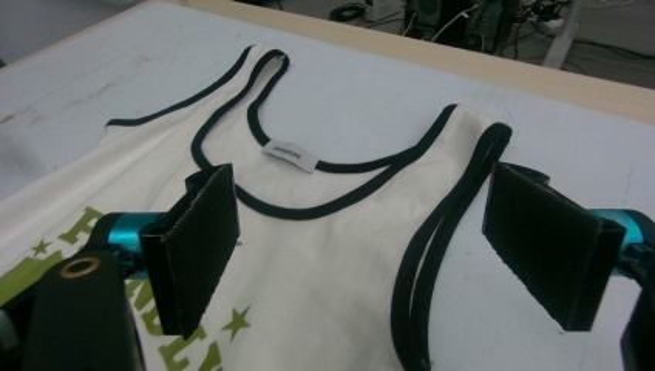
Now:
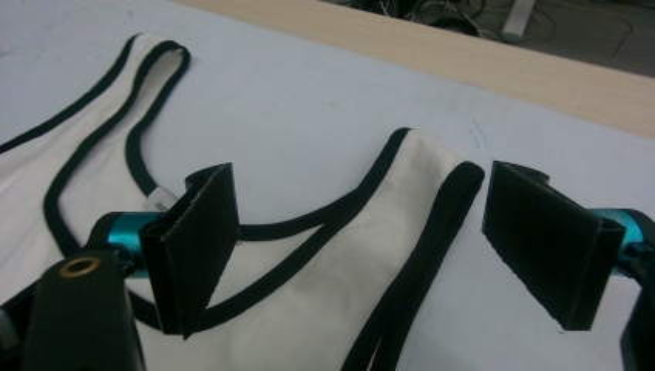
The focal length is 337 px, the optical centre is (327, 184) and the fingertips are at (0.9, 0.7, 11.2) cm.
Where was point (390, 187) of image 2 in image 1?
[443, 142]
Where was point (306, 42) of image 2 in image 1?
[375, 56]
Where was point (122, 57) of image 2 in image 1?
[241, 60]
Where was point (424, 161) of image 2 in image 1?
[468, 124]
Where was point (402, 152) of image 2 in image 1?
[452, 119]
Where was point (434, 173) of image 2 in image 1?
[475, 131]
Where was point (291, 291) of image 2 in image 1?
[372, 201]
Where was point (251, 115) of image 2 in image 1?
[336, 99]
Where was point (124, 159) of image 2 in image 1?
[246, 123]
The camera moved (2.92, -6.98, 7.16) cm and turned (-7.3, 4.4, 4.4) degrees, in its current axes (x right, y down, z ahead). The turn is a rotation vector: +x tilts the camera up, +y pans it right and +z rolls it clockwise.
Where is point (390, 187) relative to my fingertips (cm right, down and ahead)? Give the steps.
In image 1: (443, 142)
Lens distortion: small
Without the rotation = (443, 142) rotated by (7.3, -4.4, -4.4) degrees = (412, 91)
Disparity in y = 91 - 187 = -96 px
Pixels from centre = 91 - 184 = -93 px
Depth = (focal length * move down - pixels from centre * move ahead) / disparity = (337 * (-6.98) - (-93) * 7.16) / (-96) = (-2352.26 - (-665.88)) / (-96) = -1686.38 / (-96) = 17.6 cm
Right of the camera = (x - centre x) * depth / focal length = (390 - 327) * 17.6 / 337 = 3.3 cm
Down from the camera = (y - centre y) * depth / focal length = (187 - 184) * 17.6 / 337 = 0.2 cm
Offset = (right, down, depth) - fingertips = (3.3, 0.2, 17.6) - (0.9, 0.7, 11.2) = (2.4, -0.5, 6.4) cm
Between the fingers? no
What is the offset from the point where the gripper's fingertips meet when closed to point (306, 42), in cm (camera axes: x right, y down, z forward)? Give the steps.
In image 1: (375, 56)
Lens distortion: small
Without the rotation = (375, 56) rotated by (7.3, -4.4, -4.4) degrees = (339, 3)
Disparity in y = 3 - 42 = -39 px
Pixels from centre = 3 - 184 = -181 px
Depth = (focal length * move down - pixels from centre * move ahead) / disparity = (337 * (-6.98) - (-181) * 7.16) / (-39) = (-2352.26 - (-1295.96)) / (-39) = -1056.3 / (-39) = 27.1 cm
Right of the camera = (x - centre x) * depth / focal length = (306 - 327) * 27.1 / 337 = -1.7 cm
Down from the camera = (y - centre y) * depth / focal length = (42 - 184) * 27.1 / 337 = -11.4 cm
Offset = (right, down, depth) - fingertips = (-1.7, -11.4, 27.1) - (0.9, 0.7, 11.2) = (-2.6, -12.1, 15.9) cm
Between the fingers? no
